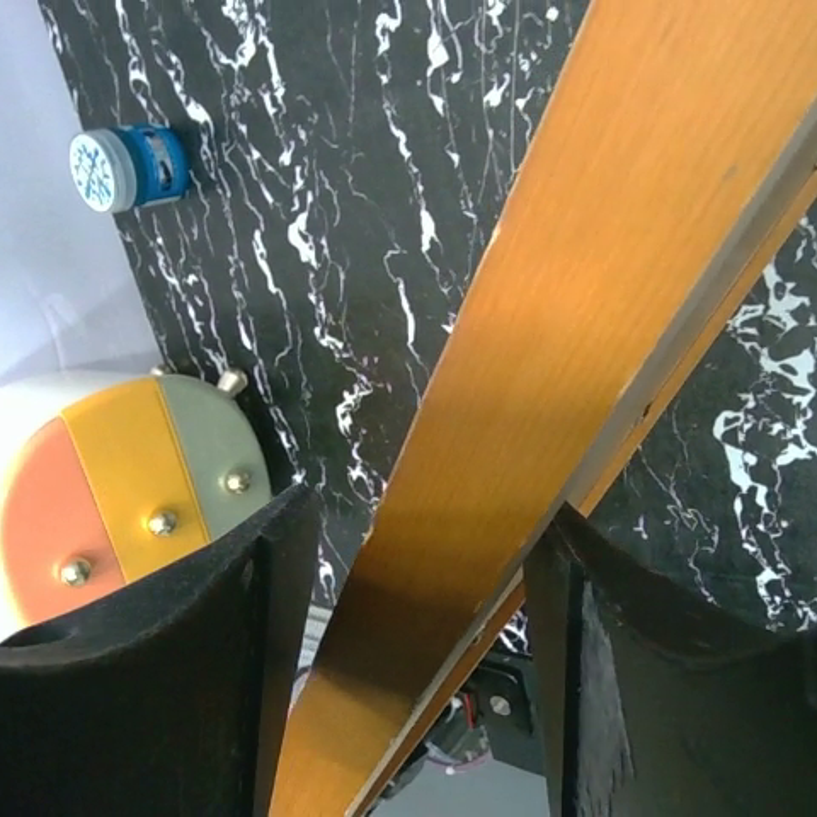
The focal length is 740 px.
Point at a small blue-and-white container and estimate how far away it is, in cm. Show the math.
Position in the image: (130, 160)
Endpoints: (74, 177), (184, 154)
Apparent size = sqrt((184 - 74)^2 + (177 - 154)^2) = 112 px
Actual size: about 8.9 cm
Distance from the camera = focal length * actual size / apparent size = 740 * 8.9 / 112 = 58.8 cm
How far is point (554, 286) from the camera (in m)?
0.103
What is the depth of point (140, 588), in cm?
9.3
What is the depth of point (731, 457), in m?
0.431
